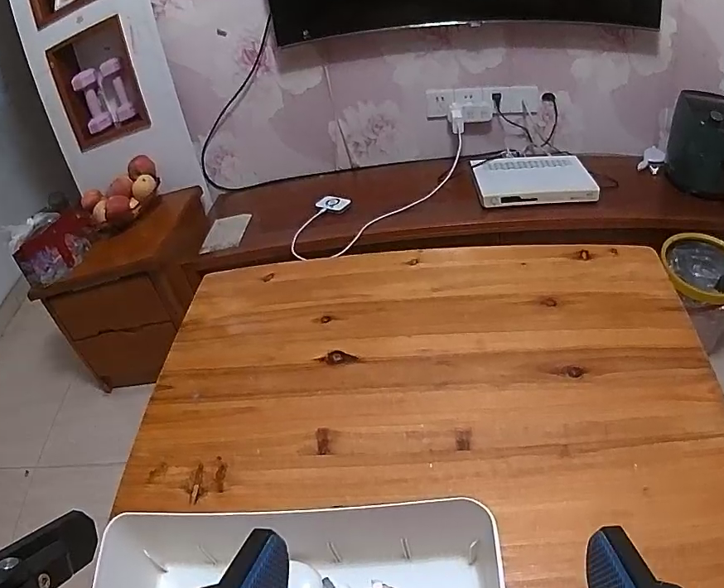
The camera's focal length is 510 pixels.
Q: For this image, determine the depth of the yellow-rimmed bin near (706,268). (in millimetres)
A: Maybe 1151mm.
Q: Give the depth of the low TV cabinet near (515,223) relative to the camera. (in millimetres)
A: Somewhere near 1242mm.
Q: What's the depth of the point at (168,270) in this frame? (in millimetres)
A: 1295mm.
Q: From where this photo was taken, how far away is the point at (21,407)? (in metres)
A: Close to 1.639m.
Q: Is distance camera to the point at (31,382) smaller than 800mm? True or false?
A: False
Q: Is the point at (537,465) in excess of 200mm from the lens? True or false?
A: True
